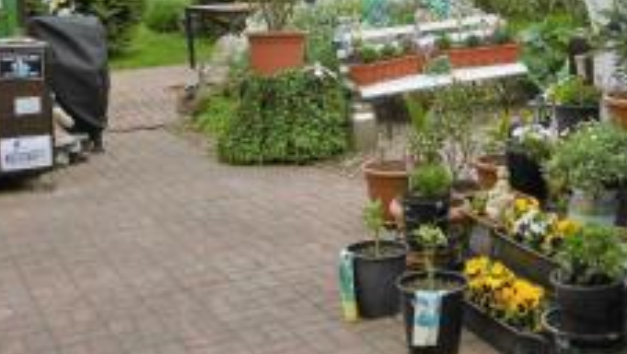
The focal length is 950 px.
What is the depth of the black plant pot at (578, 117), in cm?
640.6
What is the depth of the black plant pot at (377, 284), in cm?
448.8
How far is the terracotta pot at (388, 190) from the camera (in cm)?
563.1
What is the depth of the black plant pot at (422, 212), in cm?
469.9
